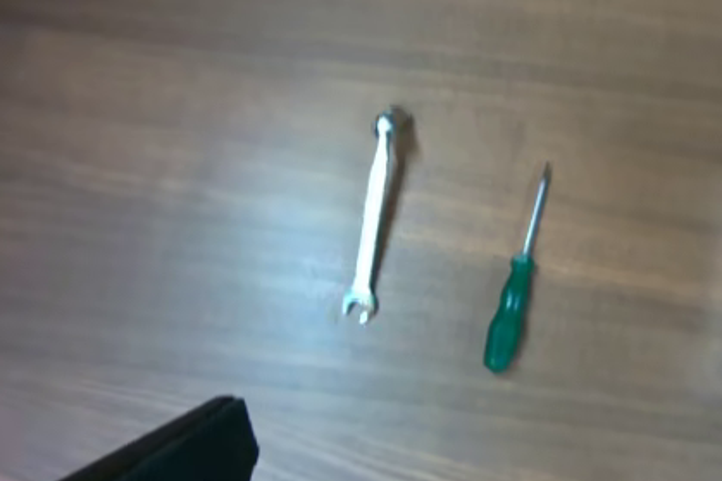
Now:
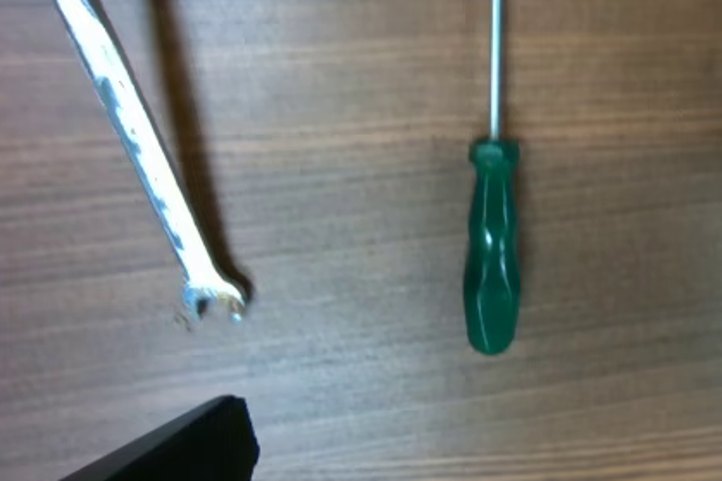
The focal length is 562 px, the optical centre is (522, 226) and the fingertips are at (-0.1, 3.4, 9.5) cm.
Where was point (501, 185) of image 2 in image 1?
[522, 276]
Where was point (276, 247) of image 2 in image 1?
[400, 288]
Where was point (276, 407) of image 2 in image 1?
[355, 384]
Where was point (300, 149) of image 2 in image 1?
[432, 243]
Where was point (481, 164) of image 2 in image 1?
[515, 263]
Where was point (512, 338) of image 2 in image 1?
[508, 365]
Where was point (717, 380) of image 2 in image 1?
[625, 450]
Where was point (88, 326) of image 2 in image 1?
[287, 303]
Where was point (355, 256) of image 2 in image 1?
[437, 303]
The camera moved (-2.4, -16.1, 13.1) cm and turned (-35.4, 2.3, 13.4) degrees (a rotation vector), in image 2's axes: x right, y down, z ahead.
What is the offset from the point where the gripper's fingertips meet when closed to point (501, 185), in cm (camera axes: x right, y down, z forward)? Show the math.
Match in image 1: (522, 276)
Lens distortion: small
With the camera's turn undone = (522, 276) rotated by (35.4, -2.3, -13.4) degrees = (465, -98)
Shift in y = -98 - 185 = -283 px
Pixels from centre = -98 - 226 = -324 px
Depth = (focal length * move down - pixels from centre * move ahead) / shift = (562 * (-16.1) - (-324) * 13.1) / (-283) = (-9048.2 - (-4244.4)) / (-283) = -4803.8 / (-283) = 17.0 cm
Right of the camera = (x - centre x) * depth / focal length = (501 - 522) * 17.0 / 562 = -0.6 cm
Down from the camera = (y - centre y) * depth / focal length = (185 - 226) * 17.0 / 562 = -1.2 cm
Offset = (right, down, depth) - fingertips = (-0.6, -1.2, 17.0) - (-0.1, 3.4, 9.5) = (-0.5, -4.6, 7.5) cm
Between the fingers? no
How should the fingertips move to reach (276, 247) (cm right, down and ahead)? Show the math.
Match in image 1: (400, 288)
Lens distortion: small
With the camera's turn undone = (400, 288) rotated by (35.4, -2.3, -13.4) degrees = (335, -48)
Shift in y = -48 - 247 = -295 px
Pixels from centre = -48 - 226 = -274 px
Depth = (focal length * move down - pixels from centre * move ahead) / shift = (562 * (-16.1) - (-274) * 13.1) / (-295) = (-9048.2 - (-3589.4)) / (-295) = -5458.8 / (-295) = 18.5 cm
Right of the camera = (x - centre x) * depth / focal length = (276 - 522) * 18.5 / 562 = -8.1 cm
Down from the camera = (y - centre y) * depth / focal length = (247 - 226) * 18.5 / 562 = 0.7 cm
Offset = (right, down, depth) - fingertips = (-8.1, 0.7, 18.5) - (-0.1, 3.4, 9.5) = (-8.0, -2.7, 9.0) cm
Between the fingers? no
